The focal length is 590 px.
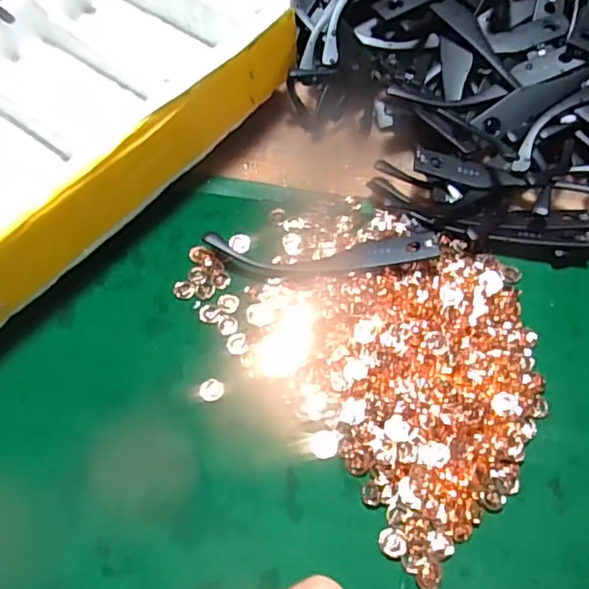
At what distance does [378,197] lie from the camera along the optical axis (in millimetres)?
384

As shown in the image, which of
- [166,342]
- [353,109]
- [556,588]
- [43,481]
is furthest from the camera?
[353,109]

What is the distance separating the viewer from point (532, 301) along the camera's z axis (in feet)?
1.147

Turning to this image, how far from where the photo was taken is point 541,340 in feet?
1.103

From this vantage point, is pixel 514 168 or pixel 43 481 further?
pixel 514 168

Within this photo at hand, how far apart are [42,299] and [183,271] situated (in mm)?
82

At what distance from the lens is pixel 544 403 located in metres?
0.315

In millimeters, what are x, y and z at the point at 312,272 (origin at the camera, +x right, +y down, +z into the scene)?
(10, -13, 354)

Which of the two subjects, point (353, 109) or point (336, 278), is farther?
point (353, 109)

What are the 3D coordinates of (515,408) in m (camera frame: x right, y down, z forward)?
(0.113, 0.059, 0.304)

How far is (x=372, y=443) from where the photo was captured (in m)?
0.300

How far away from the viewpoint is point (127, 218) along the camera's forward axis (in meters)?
0.357

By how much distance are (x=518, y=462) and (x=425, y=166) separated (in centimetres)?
19.0

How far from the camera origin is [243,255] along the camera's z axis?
36.3 cm

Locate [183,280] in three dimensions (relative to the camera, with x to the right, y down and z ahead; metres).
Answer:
(-0.066, -0.008, 0.355)

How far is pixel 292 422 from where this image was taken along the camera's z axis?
0.310 metres

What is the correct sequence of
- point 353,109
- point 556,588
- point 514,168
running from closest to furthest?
point 556,588, point 514,168, point 353,109

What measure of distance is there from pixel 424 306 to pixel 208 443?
0.140 meters

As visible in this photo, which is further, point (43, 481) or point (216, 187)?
point (216, 187)

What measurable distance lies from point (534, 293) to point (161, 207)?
0.778ft

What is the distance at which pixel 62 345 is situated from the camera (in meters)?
0.335

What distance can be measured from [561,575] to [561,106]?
0.279 metres

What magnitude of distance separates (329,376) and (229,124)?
0.178 m
